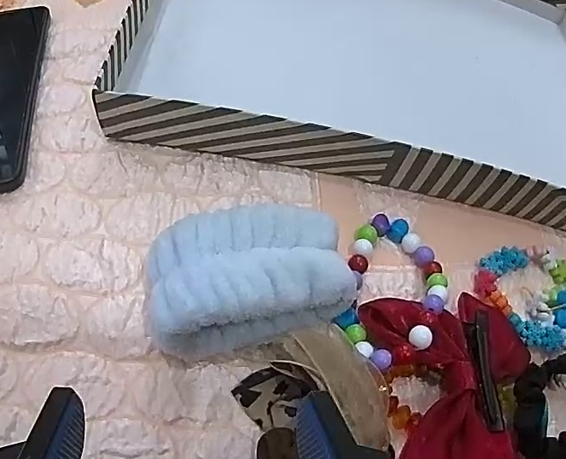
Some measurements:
The red bow clip seen at x=449, y=406 and the black scrunchie seen at x=563, y=410: which is further from the camera?
A. the red bow clip
B. the black scrunchie

B.

Kindly provide the distance between the spot at pixel x=131, y=130 and the red bow clip seen at x=449, y=406.
A. 9.2 cm
B. 19.2 cm
C. 40.0 cm
D. 83.2 cm

B.

Please tell me the depth of the light blue headband seen at x=247, y=274 as seen from the camera.
A. 9.1 cm
B. 39.9 cm
C. 4.3 cm
D. 19.0 cm

D.

Does the spot at pixel x=530, y=210 appear closer to the camera than the spot at pixel x=160, y=38 in this picture?
A. Yes
B. No

A.

Let me check the distance from the black scrunchie seen at x=563, y=410 to the light blue headband seen at x=247, y=274.
A. 7.4 cm
B. 24.7 cm
C. 11.1 cm
D. 16.6 cm

D.

camera to the spot at pixel x=374, y=31 distance pls
A. 34.0 cm
B. 17.9 cm

A.

